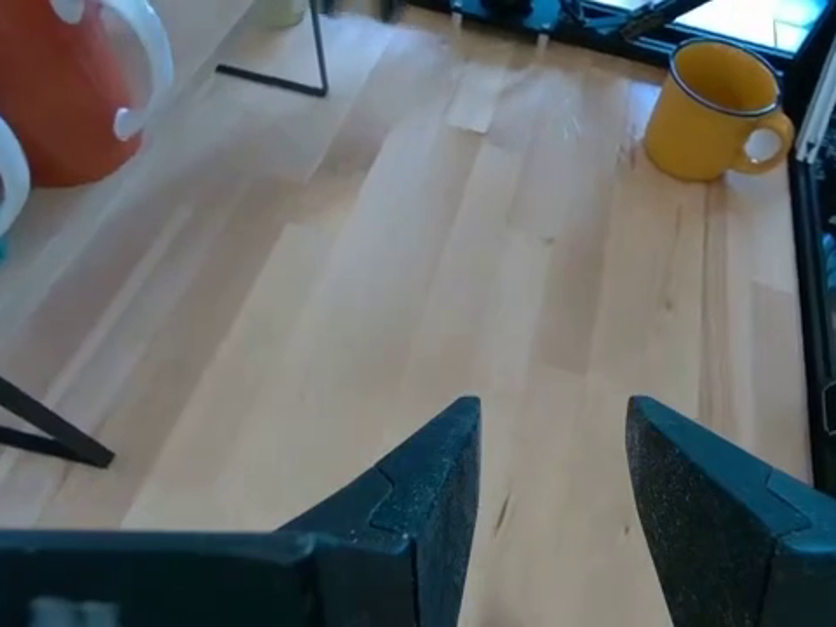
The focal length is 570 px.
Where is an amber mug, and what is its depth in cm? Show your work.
Position in the image: (716, 114)
Edge pixels: (658, 96), (791, 140)
Apparent span = sqrt((791 - 658)^2 + (140 - 96)^2) = 140 px
Real span ≈ 13.4 cm
Distance = focal length * real span / apparent span = 570 * 13.4 / 140 = 54.6 cm
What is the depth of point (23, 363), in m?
0.407
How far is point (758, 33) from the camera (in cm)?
73.6
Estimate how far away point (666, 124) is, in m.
0.567
